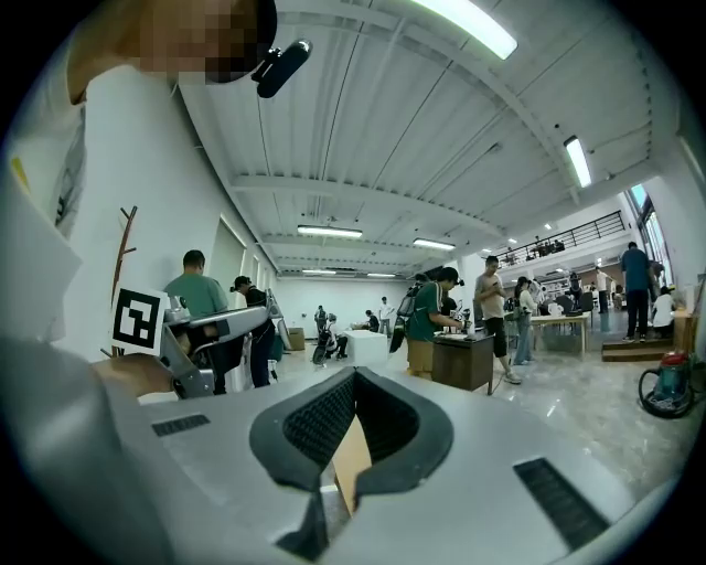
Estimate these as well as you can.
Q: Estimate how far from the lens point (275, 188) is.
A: 74.5 in.
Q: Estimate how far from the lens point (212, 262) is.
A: 81.8 in.
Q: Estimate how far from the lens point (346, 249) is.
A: 178.9 in.
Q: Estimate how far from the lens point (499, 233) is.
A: 119.4 in.
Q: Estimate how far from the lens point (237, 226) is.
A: 100.5 in.
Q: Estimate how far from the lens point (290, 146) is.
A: 58.0 in.
